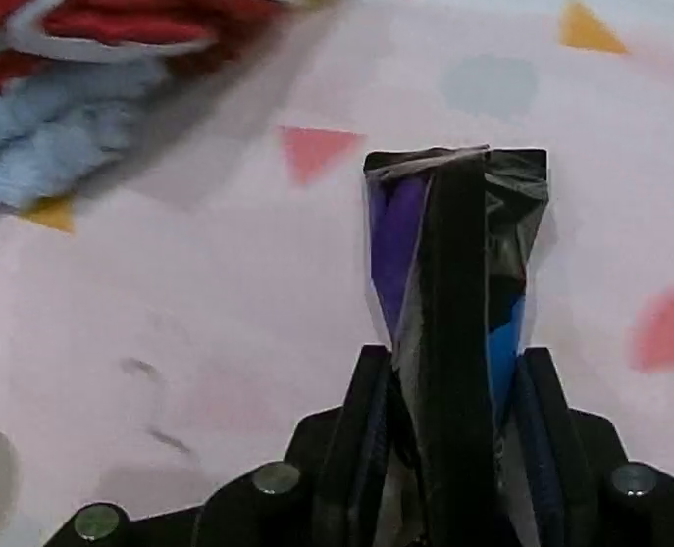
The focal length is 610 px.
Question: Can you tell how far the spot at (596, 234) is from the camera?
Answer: 0.145 meters

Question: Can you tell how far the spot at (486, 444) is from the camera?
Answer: 0.084 meters

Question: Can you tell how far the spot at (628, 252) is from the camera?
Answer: 0.141 meters

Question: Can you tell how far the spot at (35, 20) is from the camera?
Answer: 0.128 meters

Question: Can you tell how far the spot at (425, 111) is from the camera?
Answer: 0.181 meters

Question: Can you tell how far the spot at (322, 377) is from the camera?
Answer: 0.137 meters

